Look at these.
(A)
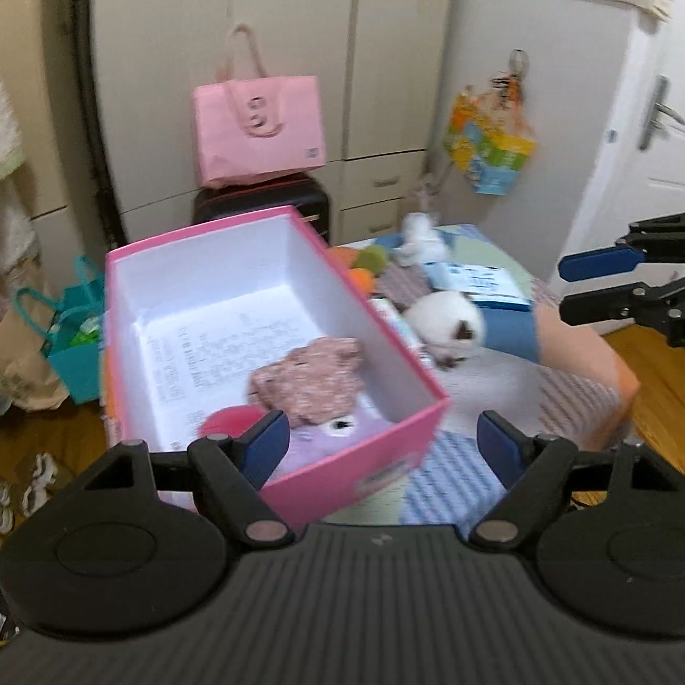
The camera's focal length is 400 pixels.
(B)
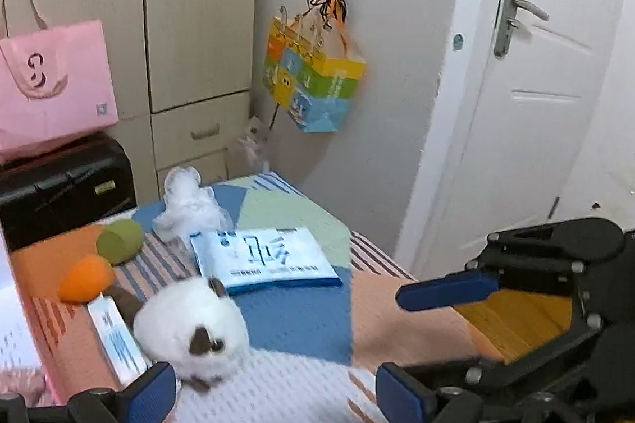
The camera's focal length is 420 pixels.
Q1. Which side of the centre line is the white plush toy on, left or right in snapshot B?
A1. Left.

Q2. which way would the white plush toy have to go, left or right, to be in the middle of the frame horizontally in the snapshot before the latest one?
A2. Left.

